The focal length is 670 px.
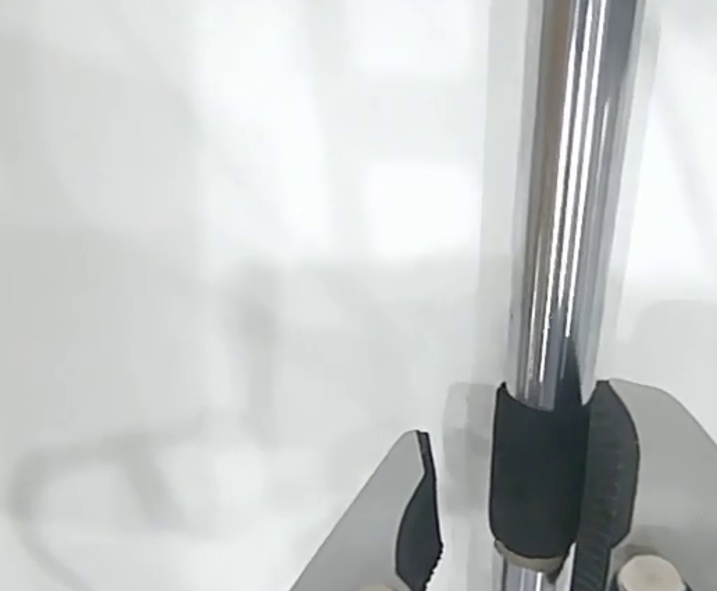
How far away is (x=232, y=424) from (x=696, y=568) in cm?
10.4

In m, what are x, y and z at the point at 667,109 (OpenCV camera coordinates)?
(0.048, -0.030, 0.103)

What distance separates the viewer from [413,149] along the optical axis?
0.389ft

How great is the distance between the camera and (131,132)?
5.21 inches

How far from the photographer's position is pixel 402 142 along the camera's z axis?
0.389 feet

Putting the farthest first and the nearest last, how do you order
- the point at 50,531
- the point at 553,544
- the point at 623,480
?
the point at 50,531, the point at 553,544, the point at 623,480

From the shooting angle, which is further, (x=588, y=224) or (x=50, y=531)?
(x=50, y=531)

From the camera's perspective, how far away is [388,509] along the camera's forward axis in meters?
0.099

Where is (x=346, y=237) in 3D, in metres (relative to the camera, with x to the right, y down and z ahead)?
(-0.003, -0.010, 0.128)

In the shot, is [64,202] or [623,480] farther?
[64,202]

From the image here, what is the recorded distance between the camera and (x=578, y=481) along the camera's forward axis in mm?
120

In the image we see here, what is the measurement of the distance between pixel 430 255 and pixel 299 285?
2.6 cm

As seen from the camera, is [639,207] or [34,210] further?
[34,210]

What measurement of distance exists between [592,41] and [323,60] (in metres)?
0.044

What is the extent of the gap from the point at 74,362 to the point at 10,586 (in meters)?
0.083

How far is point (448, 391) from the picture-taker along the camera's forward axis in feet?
0.442

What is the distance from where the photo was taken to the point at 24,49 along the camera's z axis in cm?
13.2

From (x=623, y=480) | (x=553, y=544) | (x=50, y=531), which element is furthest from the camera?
(x=50, y=531)

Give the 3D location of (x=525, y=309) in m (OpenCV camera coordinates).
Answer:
(0.027, 0.003, 0.113)

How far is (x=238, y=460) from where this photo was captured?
15.7 cm

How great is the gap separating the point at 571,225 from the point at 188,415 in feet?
0.309

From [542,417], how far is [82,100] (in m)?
0.097

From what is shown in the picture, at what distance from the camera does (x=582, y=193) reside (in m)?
0.102
